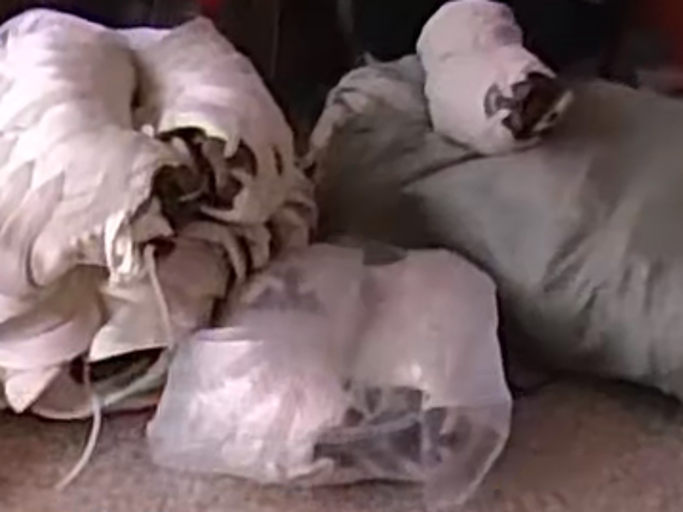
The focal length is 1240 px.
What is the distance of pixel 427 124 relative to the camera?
1.633 meters

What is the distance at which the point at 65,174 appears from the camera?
3.957ft

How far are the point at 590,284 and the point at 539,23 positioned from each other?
0.689 m

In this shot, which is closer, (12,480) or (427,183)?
(12,480)

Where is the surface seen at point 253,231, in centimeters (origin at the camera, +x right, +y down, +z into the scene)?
(-9.6, -2.7, 135.9)

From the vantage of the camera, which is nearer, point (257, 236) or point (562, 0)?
point (257, 236)

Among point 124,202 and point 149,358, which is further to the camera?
point 149,358

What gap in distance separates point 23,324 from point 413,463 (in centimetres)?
42.3

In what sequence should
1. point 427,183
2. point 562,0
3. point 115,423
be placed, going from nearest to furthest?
1. point 115,423
2. point 427,183
3. point 562,0

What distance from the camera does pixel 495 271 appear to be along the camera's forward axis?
1.453 m

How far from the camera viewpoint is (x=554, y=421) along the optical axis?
1422mm

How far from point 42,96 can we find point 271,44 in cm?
78.2

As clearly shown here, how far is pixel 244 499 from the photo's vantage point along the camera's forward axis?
1.287m

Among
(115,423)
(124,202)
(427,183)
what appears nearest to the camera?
(124,202)

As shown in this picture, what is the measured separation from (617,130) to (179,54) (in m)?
0.519

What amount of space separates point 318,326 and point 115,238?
23.4cm

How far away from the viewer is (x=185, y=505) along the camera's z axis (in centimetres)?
126.4

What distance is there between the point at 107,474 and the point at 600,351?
1.809 feet

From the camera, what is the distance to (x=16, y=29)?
1.387 metres

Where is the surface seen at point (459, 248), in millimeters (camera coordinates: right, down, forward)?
(142, -9, 1482)

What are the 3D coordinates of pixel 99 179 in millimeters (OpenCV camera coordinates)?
(-233, -74, 1203)

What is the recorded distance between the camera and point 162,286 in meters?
1.286

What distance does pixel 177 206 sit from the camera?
49.43 inches
